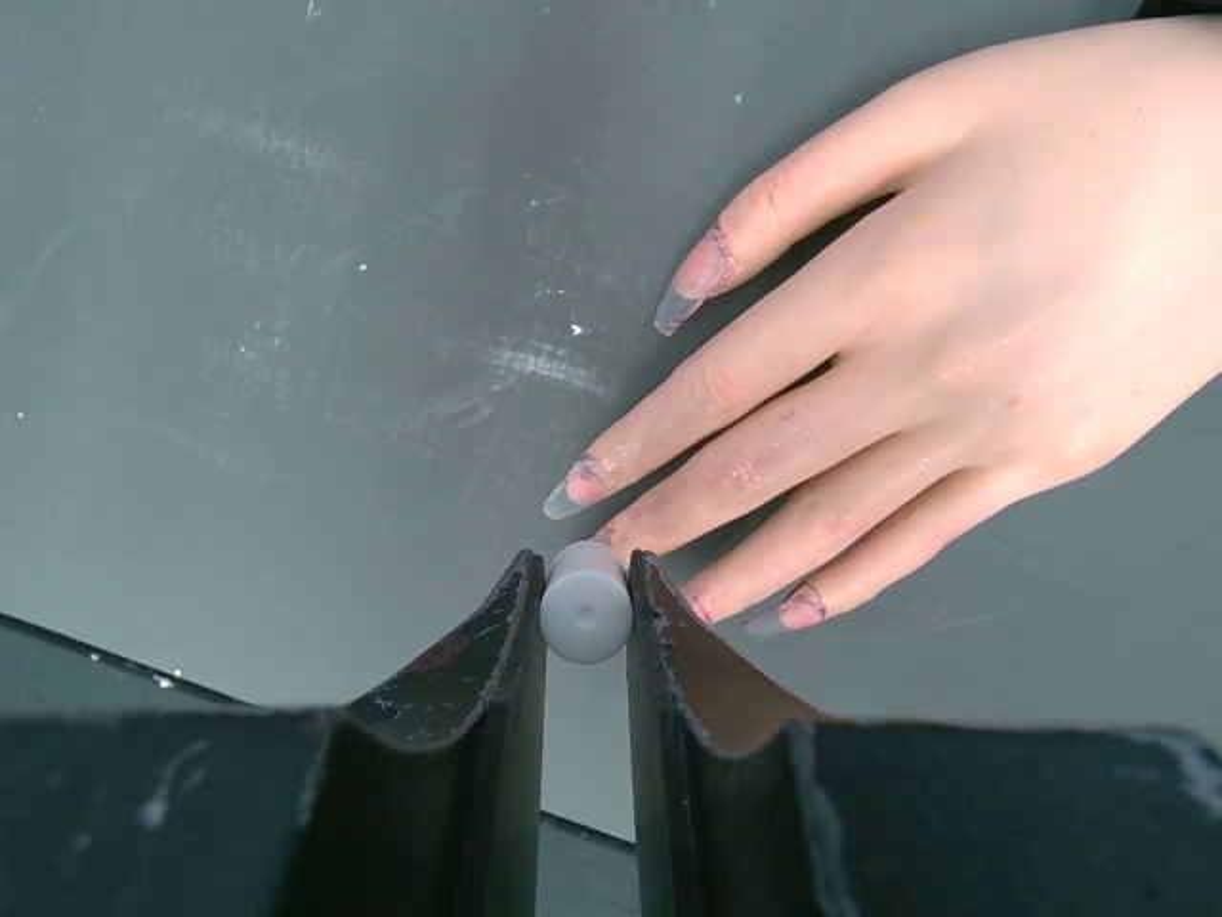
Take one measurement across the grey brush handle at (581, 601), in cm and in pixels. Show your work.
Real size: about 1.4 cm
Endpoints: (543, 601), (629, 601)
Apparent size = 629 - 543 = 86 px
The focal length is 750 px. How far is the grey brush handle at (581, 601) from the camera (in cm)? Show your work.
Distance = focal length * real size / apparent size = 750 * 1.4 / 86 = 12.2 cm
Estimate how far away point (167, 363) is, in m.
0.195
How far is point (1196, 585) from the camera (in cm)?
18.5
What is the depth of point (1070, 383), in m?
0.139
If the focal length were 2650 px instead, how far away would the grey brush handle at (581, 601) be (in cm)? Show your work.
Distance = focal length * real size / apparent size = 2650 * 1.4 / 86 = 43.1 cm
